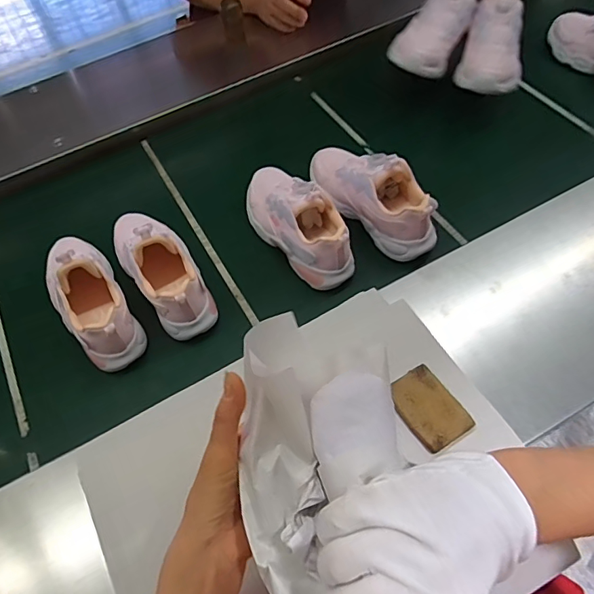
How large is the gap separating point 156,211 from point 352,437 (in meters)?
0.552

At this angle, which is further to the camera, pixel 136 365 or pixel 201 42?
pixel 201 42

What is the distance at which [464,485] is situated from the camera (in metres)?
0.246

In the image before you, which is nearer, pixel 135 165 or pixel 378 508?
pixel 378 508

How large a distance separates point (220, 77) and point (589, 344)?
3.079 ft

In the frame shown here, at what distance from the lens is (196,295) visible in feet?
1.848

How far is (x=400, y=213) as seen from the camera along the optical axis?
605 millimetres

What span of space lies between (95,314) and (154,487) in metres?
0.237

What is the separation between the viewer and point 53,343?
0.595m

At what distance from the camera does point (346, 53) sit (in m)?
0.881

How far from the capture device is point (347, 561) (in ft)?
0.718

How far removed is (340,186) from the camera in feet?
2.209

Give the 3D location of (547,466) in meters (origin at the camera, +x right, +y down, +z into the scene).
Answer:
(0.142, 0.097, 0.271)

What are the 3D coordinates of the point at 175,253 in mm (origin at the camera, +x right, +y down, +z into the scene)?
(-154, -54, 575)

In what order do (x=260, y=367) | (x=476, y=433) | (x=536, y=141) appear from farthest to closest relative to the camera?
(x=536, y=141)
(x=476, y=433)
(x=260, y=367)

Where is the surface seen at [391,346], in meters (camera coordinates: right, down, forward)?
(0.096, 0.052, 0.484)

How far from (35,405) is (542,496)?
55.2 centimetres

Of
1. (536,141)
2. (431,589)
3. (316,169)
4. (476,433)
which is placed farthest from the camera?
(536,141)

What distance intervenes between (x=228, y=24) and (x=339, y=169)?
44.6 cm

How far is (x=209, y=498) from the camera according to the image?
283 mm

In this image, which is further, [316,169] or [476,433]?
[316,169]

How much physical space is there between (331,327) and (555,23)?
2.531 ft

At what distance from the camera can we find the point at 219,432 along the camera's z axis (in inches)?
11.05
